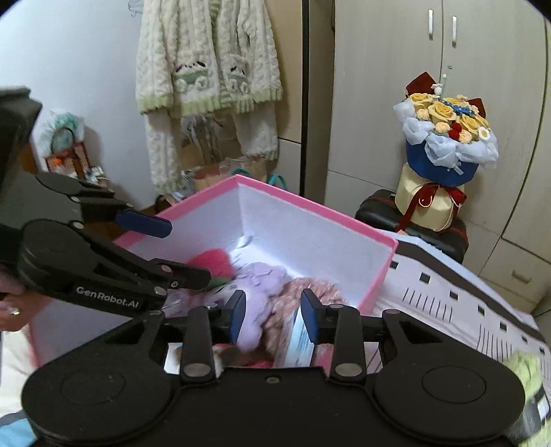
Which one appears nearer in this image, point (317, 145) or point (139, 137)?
point (317, 145)

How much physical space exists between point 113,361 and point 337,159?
95.3 centimetres

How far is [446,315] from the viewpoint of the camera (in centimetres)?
26.8

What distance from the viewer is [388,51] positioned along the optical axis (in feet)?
1.87

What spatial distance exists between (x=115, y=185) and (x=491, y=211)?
1.79 m

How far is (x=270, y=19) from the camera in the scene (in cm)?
77.6

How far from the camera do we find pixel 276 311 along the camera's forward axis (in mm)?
238

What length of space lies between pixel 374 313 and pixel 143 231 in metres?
0.27

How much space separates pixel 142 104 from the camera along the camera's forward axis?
67.5 cm

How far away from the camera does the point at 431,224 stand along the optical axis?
0.59m

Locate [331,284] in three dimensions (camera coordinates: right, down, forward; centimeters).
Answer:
(6.7, 5.1, 28.3)

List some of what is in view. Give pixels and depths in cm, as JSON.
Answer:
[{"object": "bed", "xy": [464, 289], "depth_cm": 30.4}]

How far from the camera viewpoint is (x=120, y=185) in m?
1.31

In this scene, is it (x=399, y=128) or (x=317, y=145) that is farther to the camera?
(x=317, y=145)

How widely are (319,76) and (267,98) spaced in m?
0.27

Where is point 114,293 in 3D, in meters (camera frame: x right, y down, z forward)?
(-0.078, 0.027, 0.107)

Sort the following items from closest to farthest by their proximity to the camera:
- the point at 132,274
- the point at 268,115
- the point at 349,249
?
the point at 132,274, the point at 349,249, the point at 268,115

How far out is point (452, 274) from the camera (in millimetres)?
326
